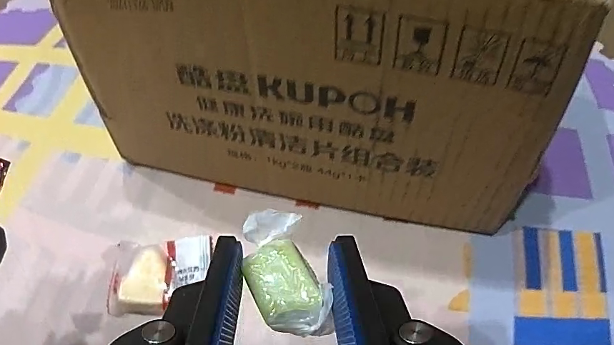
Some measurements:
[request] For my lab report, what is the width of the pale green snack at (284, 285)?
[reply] 2 cm
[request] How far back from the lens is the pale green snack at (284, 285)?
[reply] 11 cm
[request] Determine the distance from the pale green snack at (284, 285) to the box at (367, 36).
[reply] 9 cm
